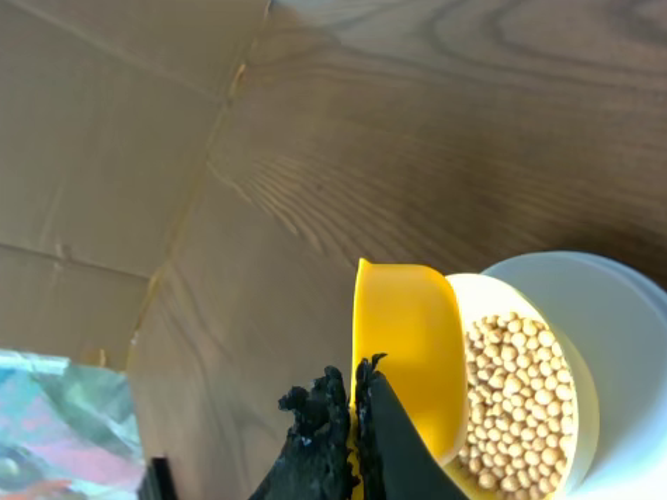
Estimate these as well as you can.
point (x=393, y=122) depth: 45.1 cm.
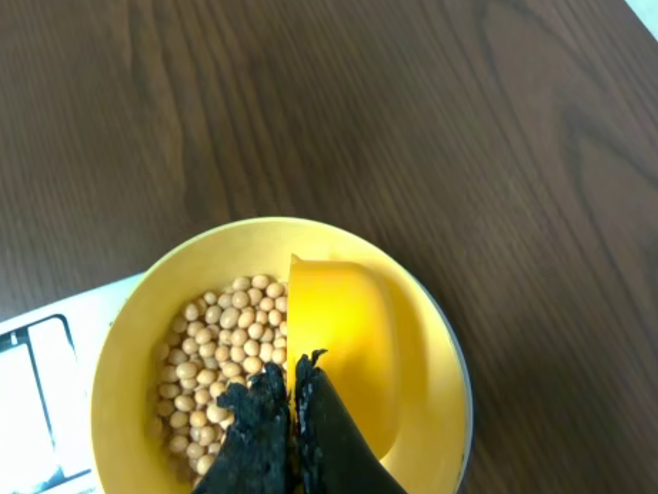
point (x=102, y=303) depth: 19.9 cm.
